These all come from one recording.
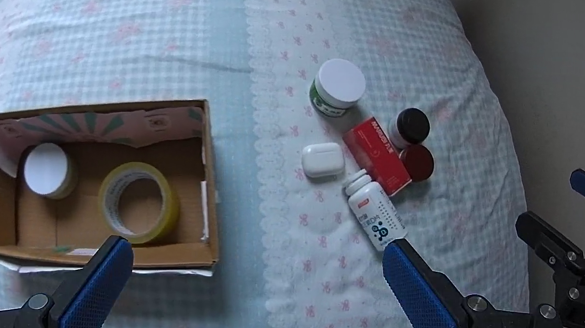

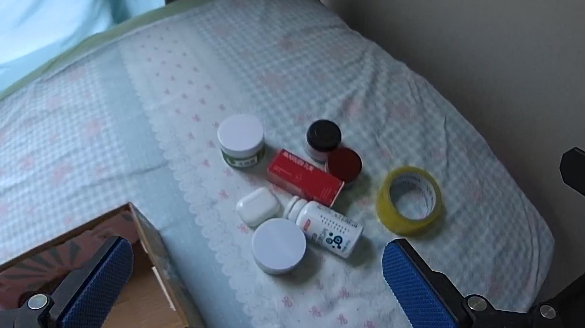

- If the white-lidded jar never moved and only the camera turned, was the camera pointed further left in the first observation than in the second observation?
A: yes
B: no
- A: yes
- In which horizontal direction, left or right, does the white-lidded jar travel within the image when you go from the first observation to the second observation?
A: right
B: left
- B: left
